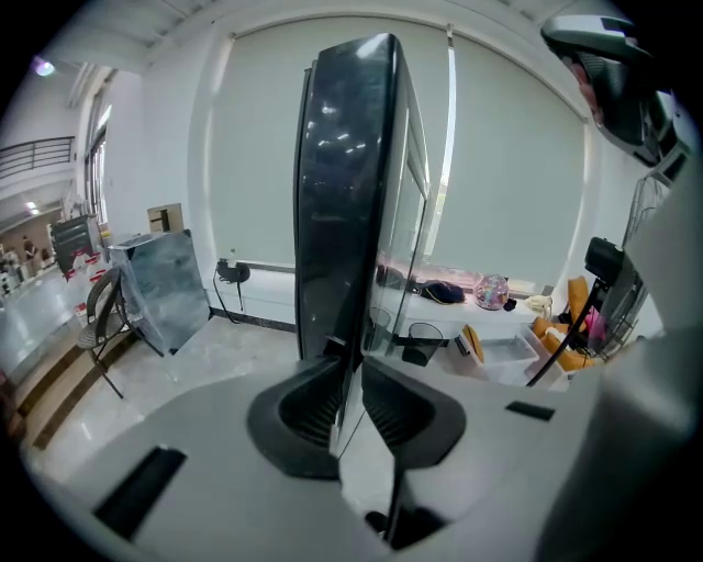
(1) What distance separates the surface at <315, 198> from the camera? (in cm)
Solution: 9cm
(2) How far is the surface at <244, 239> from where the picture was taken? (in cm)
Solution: 113cm
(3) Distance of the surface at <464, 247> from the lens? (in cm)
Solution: 105cm
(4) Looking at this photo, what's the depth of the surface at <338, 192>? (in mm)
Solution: 84mm
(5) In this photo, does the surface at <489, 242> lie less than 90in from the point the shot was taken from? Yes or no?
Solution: yes
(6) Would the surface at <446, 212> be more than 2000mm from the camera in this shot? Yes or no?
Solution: no
